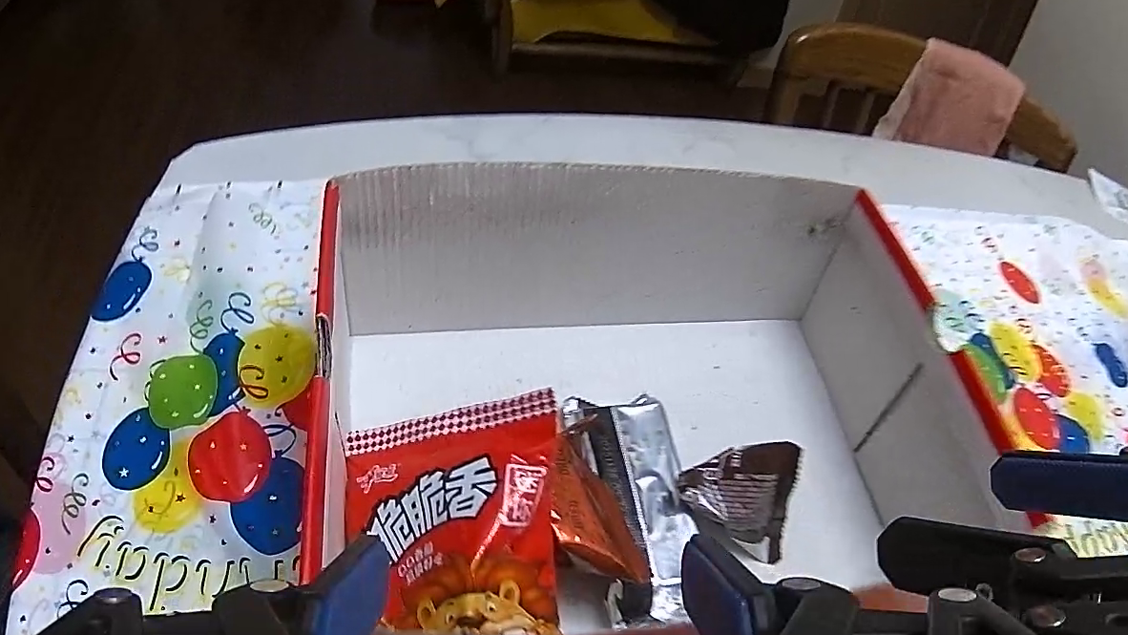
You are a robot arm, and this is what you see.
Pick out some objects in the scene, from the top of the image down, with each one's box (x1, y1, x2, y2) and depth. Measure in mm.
wooden chair: [762, 23, 1077, 172]; 774 mm
pink towel: [873, 39, 1025, 156]; 759 mm
silver foil snack packet: [561, 395, 698, 623]; 338 mm
brown snack packet: [551, 434, 651, 600]; 278 mm
brown snack packet: [677, 442, 802, 564]; 313 mm

